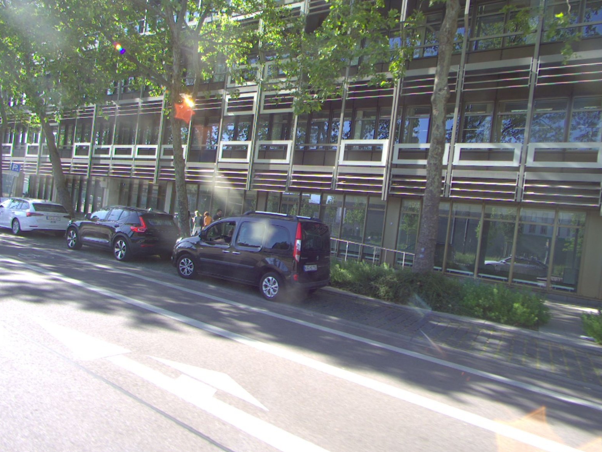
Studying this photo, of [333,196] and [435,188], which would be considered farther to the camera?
[333,196]

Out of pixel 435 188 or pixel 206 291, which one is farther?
pixel 435 188

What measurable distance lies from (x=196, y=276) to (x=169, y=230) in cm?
290

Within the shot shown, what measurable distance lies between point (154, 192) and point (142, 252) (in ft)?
75.8

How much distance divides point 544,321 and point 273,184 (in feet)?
47.4

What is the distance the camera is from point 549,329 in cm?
823

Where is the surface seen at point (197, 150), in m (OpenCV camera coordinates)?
(-6.50, -4.55, 24.02)

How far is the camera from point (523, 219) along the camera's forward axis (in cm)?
1455

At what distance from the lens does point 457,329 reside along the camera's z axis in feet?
25.1

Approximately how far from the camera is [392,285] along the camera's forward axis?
9610mm

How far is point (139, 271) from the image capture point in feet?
33.7

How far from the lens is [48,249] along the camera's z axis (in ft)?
41.8

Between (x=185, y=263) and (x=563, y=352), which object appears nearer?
(x=563, y=352)

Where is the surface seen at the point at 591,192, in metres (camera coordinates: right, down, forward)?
(10.28, -1.14, 13.39)

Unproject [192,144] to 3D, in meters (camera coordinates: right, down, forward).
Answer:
(-7.34, -5.31, 26.04)

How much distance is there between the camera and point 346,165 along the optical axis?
56.7ft

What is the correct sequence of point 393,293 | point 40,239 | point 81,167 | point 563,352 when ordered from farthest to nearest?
point 81,167
point 40,239
point 393,293
point 563,352

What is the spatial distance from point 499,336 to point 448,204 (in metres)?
9.93

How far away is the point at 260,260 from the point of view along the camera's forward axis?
27.3 ft

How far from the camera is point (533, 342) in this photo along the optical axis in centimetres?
726

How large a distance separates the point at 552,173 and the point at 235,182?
1452 centimetres

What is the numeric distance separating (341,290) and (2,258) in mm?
8430

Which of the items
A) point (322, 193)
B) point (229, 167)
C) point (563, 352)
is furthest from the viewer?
point (229, 167)
